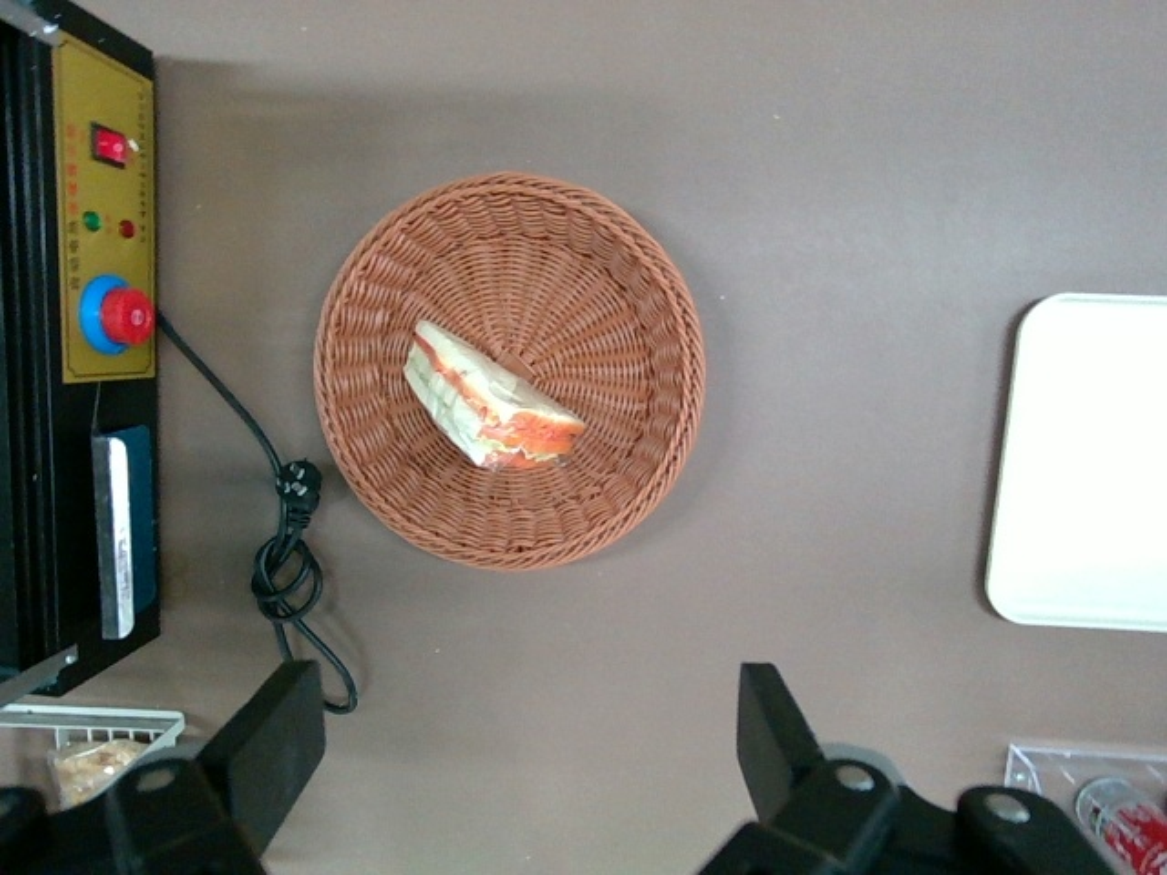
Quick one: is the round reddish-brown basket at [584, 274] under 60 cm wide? Yes.
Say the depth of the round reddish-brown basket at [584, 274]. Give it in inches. ~21.7 in.
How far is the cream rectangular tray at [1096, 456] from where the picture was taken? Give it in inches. ~21.9 in.
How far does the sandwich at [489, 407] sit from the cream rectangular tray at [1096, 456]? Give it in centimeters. ~47.8 cm.
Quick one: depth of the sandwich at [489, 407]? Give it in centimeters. ~46.6 cm.
